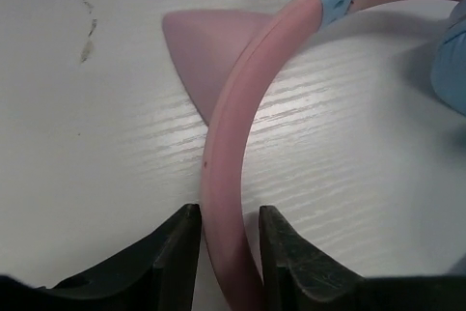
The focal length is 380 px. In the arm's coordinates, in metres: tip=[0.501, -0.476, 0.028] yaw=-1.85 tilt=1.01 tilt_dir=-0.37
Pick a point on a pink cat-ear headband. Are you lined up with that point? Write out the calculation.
Pink cat-ear headband: at (230, 54)
Going straight down, the gripper lands at: (227, 211)
Gap right in the image ≈ 0.001 m
Gap up in the image ≈ 0.059 m
Image right, in the arm's axes = (cos(yaw), sin(yaw)) = (cos(-1.85), sin(-1.85)) = (-0.276, -0.961)
Image up, in the arm's axes = (-sin(yaw), cos(yaw)) = (0.961, -0.276)
Move = gap right * image right + gap up * image up = 0.001 * (-0.276, -0.961) + 0.059 * (0.961, -0.276) = (0.056, -0.017) m
New position = tip + move = (0.501, -0.476) + (0.056, -0.017) = (0.557, -0.493) m
Distance to move = sqrt(0.056^2 + (-0.017)^2) = 0.059 m
Lined up (within 0.02 m)? 0.059 >= 0.02, so no
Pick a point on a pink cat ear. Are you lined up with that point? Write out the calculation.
Pink cat ear: at (205, 40)
Going straight down, the gripper lands at: (227, 211)
Gap right in the image ≈ -0.009 m
Gap up in the image ≈ 0.067 m
Image right, in the arm's axes = (cos(yaw), sin(yaw)) = (cos(-1.85), sin(-1.85)) = (-0.276, -0.961)
Image up, in the arm's axes = (-sin(yaw), cos(yaw)) = (0.961, -0.276)
Move = gap right * image right + gap up * image up = -0.009 * (-0.276, -0.961) + 0.067 * (0.961, -0.276) = (0.067, -0.010) m
New position = tip + move = (0.501, -0.476) + (0.067, -0.010) = (0.568, -0.486) m
Distance to move = sqrt(0.067^2 + (-0.010)^2) = 0.068 m
Lined up (within 0.02 m)? 0.068 >= 0.02, so no
